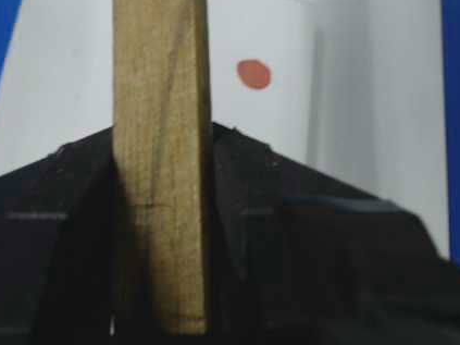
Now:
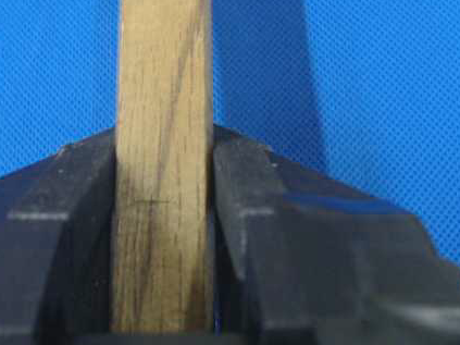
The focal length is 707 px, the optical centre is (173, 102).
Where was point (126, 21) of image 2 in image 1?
moved
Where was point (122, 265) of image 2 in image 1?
moved
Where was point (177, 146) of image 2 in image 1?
moved
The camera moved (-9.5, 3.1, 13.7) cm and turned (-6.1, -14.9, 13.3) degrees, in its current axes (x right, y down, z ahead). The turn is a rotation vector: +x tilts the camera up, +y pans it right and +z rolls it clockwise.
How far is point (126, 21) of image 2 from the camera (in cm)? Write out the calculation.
In image 1: it moved, so can't triangulate
Depth by eye ≈ 12.7 cm
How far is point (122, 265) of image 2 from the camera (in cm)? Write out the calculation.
In image 1: it moved, so can't triangulate
Depth by eye ≈ 11.8 cm
